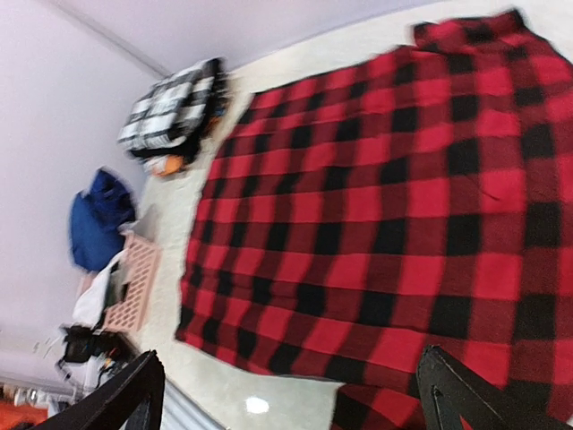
| point (523,129) depth | 222mm |
| camera depth of point (391,183) | 318mm |
| real distance point (102,127) to point (284,254) | 706mm |
| camera range to point (459,228) | 255mm |
| farther item, point (102,127) vs point (304,81) | Point (102,127) |
